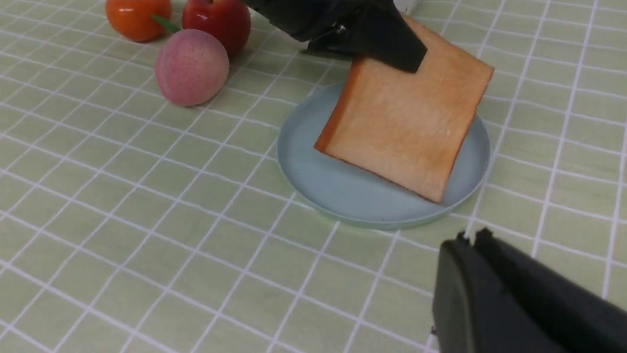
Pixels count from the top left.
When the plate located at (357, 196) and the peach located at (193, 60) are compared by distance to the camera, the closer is the plate.
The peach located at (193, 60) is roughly 0.07 m across.
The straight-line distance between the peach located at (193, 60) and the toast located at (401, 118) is 0.23 m.
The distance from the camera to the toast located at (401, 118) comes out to 0.44 m.
